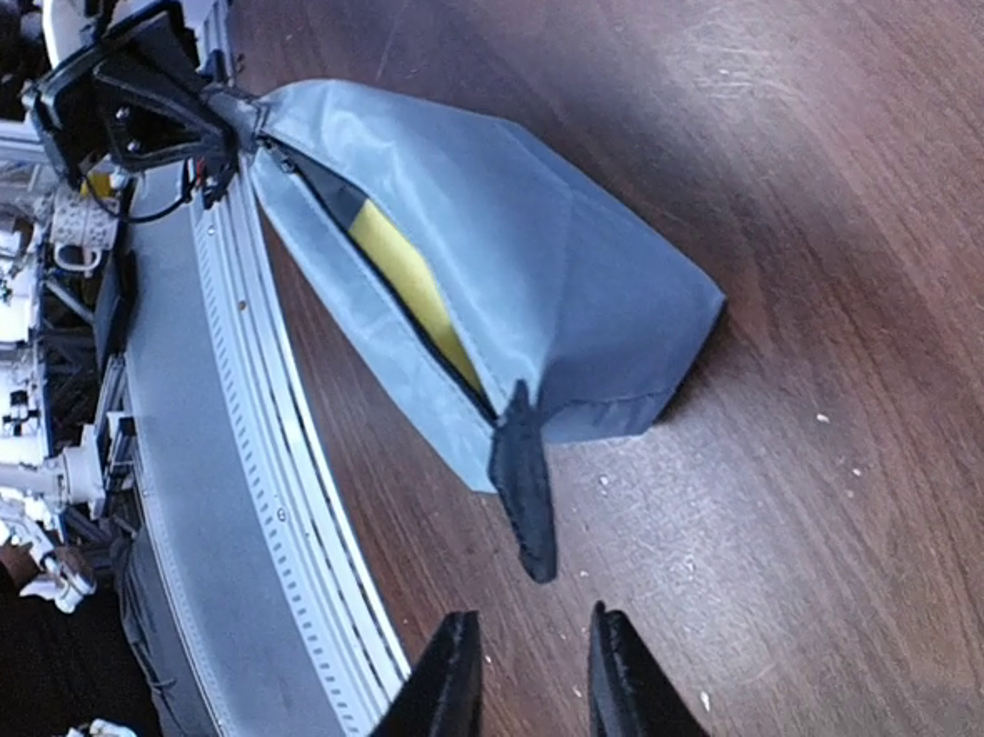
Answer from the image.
Q: Sweeping a sheet leftward across the whole view, which ends up covered first: the grey pouch near (581, 315) or the yellow foam block near (377, 235)?
[A] the grey pouch
[B] the yellow foam block
A: A
Q: Would a rightward sideways sweep of the gripper, in the camera's view, be the direction that could clip the yellow foam block near (377, 235)?
[A] no
[B] yes
A: A
